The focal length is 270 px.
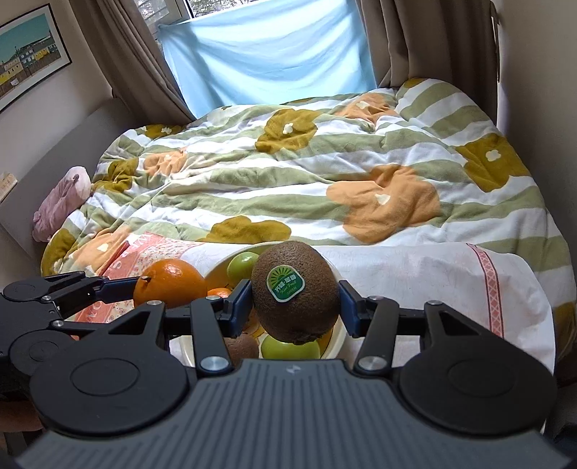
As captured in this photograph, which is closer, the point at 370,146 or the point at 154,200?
the point at 370,146

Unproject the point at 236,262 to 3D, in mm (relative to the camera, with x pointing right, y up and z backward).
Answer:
(-67, -48, -315)

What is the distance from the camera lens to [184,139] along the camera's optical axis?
50.11 inches

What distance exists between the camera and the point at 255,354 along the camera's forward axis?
0.807ft

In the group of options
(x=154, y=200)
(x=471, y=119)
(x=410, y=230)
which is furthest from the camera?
(x=154, y=200)

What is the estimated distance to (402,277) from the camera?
0.979ft

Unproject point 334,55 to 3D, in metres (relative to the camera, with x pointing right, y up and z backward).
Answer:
(0.223, 0.869, -1.198)

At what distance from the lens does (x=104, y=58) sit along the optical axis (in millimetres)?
1147

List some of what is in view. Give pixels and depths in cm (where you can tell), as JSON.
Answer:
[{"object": "small orange fruit", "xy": [218, 292]}, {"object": "floral striped quilt", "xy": [288, 173], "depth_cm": 80.7}, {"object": "pink soft toy", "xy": [61, 203], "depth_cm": 88.3}, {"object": "blue cloth", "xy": [267, 50], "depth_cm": 125.0}]

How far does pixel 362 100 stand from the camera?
39.75 inches

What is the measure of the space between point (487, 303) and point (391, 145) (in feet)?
1.93

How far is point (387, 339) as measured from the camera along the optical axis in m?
0.07

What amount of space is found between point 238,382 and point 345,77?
4.882ft

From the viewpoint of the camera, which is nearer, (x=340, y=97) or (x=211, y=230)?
(x=211, y=230)

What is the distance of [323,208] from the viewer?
0.66 m

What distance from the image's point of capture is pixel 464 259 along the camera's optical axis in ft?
0.94

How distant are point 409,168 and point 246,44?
1.16 metres

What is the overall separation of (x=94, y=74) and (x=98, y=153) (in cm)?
60.1
